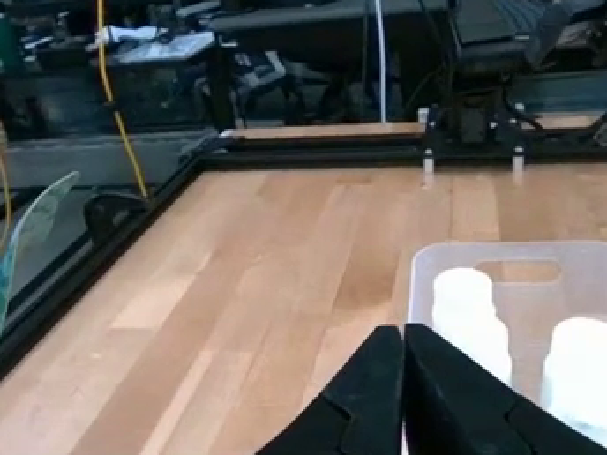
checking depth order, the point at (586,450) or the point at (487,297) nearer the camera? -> The point at (586,450)
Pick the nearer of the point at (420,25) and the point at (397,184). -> The point at (397,184)
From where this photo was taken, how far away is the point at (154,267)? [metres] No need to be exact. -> 0.58 m
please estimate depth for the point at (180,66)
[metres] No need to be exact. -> 1.98 m
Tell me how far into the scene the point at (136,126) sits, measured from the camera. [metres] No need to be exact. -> 3.45 m
